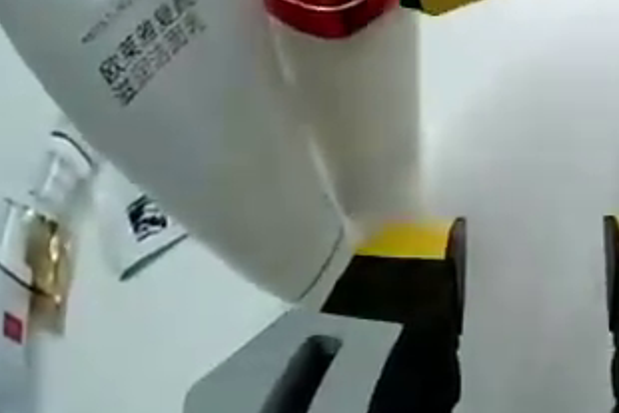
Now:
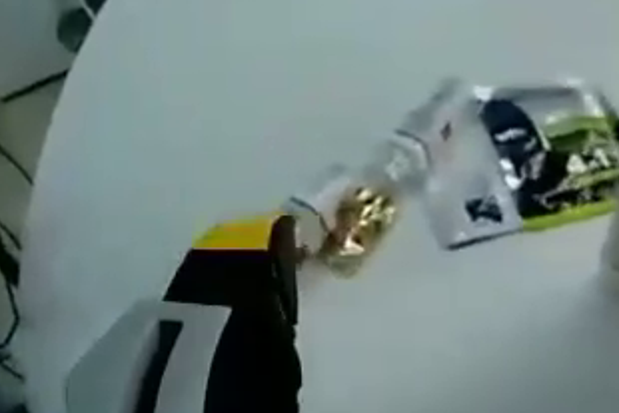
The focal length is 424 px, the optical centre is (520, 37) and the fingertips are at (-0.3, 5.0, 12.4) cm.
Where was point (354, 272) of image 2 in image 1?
[63, 327]
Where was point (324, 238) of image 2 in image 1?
[29, 296]
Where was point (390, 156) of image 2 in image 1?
[48, 171]
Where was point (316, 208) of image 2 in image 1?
[3, 263]
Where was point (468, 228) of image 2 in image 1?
[136, 245]
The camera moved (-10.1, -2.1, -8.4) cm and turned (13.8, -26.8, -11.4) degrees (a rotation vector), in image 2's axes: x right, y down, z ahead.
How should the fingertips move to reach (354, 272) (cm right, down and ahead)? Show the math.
In image 1: (63, 327)
Lens distortion: too large to triangulate
Depth by eye ≈ 21.6 cm
Right of the camera ≈ -10.2 cm
Down from the camera ≈ 14.4 cm
Offset = (right, down, depth) − fingertips = (-10.2, 14.4, 21.6) − (-0.3, 5.0, 12.4) = (-9.9, 9.4, 9.2) cm
Between the fingers? no
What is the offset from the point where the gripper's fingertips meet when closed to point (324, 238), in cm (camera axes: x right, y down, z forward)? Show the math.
In image 1: (29, 296)
Lens distortion: too large to triangulate
Depth by eye ≈ 22.4 cm
Right of the camera ≈ -12.4 cm
Down from the camera ≈ 12.7 cm
Offset = (right, down, depth) − fingertips = (-12.4, 12.7, 22.4) − (-0.3, 5.0, 12.4) = (-12.1, 7.7, 10.0) cm
Between the fingers? no
